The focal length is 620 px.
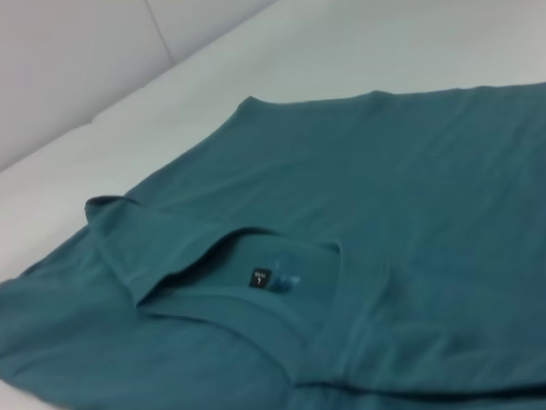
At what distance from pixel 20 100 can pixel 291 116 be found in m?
0.48

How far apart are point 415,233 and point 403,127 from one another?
175 millimetres

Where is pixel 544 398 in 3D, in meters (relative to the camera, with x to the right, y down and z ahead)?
(0.117, 0.084, 0.271)

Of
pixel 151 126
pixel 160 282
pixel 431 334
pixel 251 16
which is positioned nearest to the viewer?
pixel 431 334

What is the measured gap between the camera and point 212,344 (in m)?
0.38

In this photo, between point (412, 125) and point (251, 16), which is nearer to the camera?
point (412, 125)

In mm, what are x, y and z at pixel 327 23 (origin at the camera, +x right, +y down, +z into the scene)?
(85, -283, 976)

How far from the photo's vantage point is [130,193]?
0.64m

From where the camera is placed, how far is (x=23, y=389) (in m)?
0.42

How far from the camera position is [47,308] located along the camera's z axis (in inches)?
19.59

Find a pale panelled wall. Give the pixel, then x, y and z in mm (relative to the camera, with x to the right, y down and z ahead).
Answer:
(49,38), at (-337, -251, 957)

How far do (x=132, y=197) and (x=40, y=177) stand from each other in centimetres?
25.7

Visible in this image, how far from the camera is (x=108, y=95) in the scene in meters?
1.04

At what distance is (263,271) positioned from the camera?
0.42 m

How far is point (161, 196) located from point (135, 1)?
0.56 meters

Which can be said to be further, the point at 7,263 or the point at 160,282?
the point at 7,263

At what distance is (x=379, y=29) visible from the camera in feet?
2.77

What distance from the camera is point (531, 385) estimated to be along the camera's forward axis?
0.893 ft
